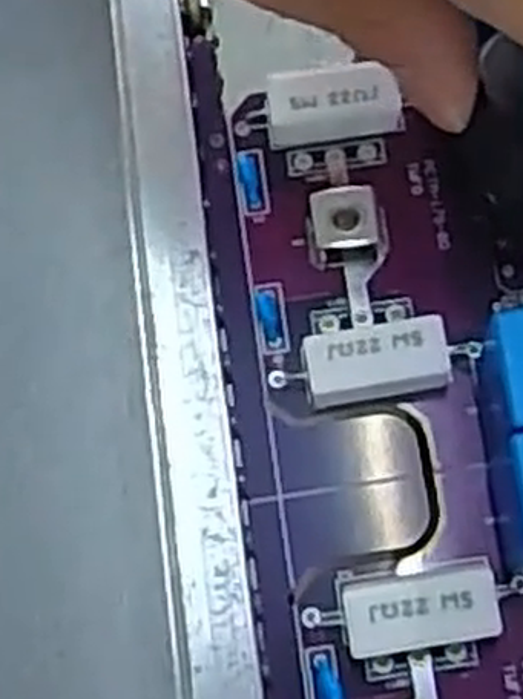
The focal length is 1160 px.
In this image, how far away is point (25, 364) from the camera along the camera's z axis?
179mm

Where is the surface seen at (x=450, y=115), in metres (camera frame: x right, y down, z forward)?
(0.027, -0.034, 0.166)

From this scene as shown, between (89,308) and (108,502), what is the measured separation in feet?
0.097

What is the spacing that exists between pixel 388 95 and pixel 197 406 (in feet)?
0.194

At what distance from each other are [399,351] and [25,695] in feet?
0.235

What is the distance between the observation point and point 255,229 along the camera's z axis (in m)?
0.194

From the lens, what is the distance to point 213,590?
0.172 m

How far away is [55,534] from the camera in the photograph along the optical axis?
6.71 inches

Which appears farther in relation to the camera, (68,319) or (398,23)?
(68,319)

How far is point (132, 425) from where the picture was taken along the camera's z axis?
0.174 meters

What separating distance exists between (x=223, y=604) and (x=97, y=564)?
0.063ft

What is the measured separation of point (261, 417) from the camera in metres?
0.186

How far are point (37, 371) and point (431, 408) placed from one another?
0.061 metres

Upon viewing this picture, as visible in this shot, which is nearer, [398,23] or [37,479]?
[398,23]

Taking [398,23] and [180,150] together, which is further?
[180,150]

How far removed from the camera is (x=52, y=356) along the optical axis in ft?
0.586

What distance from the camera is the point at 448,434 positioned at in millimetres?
182

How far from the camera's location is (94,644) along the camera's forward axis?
0.543 ft

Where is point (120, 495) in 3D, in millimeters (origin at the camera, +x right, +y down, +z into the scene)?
(-20, 21, 171)

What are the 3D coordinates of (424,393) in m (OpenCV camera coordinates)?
(0.026, 0.007, 0.183)

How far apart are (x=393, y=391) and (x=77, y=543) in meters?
0.053
